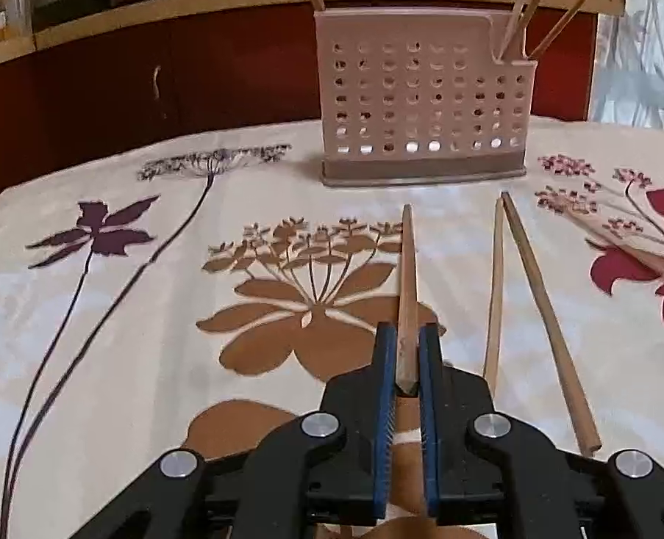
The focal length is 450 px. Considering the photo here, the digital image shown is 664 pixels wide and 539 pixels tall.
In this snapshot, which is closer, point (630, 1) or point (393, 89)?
point (393, 89)

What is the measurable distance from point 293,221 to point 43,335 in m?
0.198

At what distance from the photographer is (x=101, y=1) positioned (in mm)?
847

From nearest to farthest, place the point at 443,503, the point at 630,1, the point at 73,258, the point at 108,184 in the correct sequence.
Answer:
the point at 443,503 → the point at 73,258 → the point at 108,184 → the point at 630,1

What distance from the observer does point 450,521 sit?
69 millimetres

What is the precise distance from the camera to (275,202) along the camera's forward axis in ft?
1.194

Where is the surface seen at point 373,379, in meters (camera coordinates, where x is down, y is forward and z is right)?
(0.025, 0.100, 0.009)

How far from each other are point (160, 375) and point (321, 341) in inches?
3.34

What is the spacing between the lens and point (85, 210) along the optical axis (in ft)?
1.267

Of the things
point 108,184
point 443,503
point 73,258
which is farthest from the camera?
point 108,184

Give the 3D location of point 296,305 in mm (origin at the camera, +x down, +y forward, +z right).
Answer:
(20, 254, -20)

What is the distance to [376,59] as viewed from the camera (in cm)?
31.6

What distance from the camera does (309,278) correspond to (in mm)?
275

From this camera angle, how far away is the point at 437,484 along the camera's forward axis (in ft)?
0.233

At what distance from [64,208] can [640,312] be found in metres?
0.486

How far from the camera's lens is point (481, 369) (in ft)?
0.655

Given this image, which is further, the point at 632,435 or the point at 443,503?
the point at 632,435

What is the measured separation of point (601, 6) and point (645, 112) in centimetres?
97.6

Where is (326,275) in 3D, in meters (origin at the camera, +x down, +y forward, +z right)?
(0.004, 0.277, -0.003)

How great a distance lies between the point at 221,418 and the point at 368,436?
12.6 centimetres

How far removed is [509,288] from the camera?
0.815 ft

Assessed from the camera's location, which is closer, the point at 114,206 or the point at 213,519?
the point at 213,519

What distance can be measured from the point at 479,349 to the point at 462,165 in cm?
20.7
